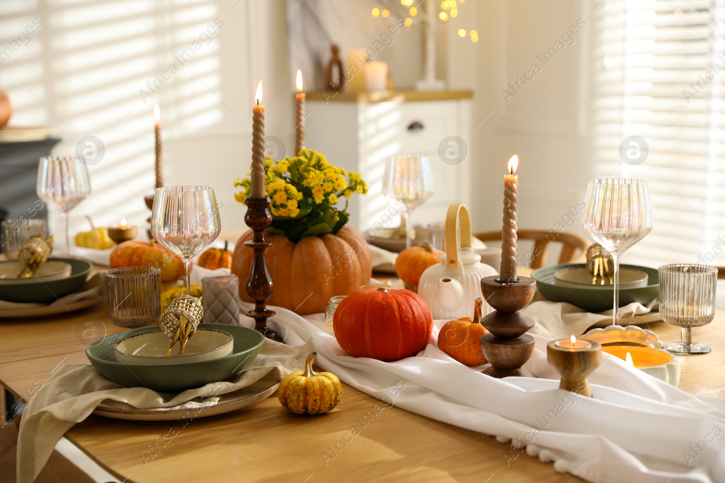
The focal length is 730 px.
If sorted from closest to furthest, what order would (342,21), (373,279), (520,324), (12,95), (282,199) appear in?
(520,324)
(282,199)
(373,279)
(12,95)
(342,21)

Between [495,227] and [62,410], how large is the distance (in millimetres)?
3692

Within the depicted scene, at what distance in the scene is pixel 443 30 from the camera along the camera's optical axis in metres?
4.36

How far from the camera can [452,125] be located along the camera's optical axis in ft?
13.5

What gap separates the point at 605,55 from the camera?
356 cm

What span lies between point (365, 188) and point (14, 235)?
0.91 meters

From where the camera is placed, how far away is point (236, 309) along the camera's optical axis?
4.41 ft

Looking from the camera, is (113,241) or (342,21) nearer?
(113,241)

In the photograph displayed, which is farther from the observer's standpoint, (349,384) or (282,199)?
(282,199)

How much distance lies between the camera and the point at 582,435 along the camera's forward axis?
87cm

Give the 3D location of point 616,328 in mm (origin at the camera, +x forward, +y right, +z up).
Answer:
(1229, 426, -146)

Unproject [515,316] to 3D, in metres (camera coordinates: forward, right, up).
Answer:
(1.02, 0.21, -0.10)

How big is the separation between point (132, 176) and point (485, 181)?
2046mm

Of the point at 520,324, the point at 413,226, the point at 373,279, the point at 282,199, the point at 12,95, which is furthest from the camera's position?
the point at 12,95

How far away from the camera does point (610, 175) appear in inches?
144

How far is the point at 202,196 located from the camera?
50.1 inches

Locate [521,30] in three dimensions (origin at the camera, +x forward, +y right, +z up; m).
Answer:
(4.04, 0.87, 1.16)

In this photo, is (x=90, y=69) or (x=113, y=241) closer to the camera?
(x=113, y=241)

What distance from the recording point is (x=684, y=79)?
10.6ft

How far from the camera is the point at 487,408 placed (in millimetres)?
976

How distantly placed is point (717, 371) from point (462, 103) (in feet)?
10.2

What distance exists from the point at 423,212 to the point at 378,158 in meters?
0.47

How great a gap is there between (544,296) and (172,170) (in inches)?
108
